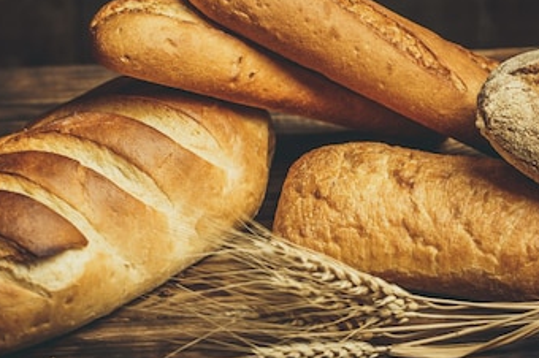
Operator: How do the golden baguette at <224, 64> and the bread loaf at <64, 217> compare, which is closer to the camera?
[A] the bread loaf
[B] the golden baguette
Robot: A
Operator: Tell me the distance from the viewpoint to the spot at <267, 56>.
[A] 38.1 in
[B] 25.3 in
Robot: B
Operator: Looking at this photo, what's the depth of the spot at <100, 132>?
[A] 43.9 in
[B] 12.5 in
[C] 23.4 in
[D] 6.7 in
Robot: C
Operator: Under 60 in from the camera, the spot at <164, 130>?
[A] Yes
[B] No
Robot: A
